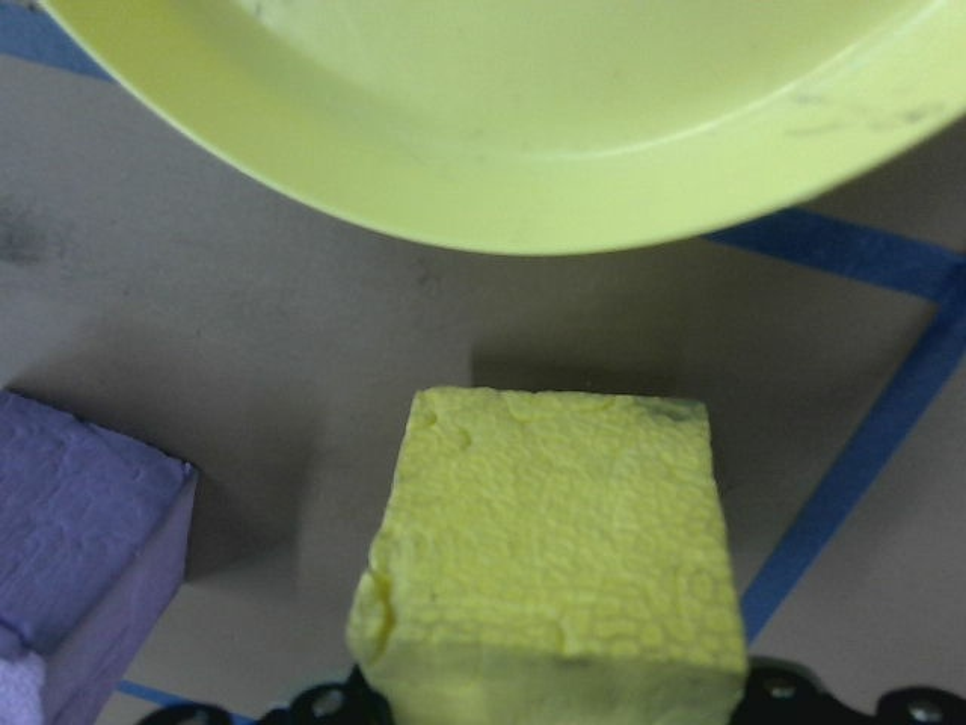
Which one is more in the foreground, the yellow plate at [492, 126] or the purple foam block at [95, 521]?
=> yellow plate
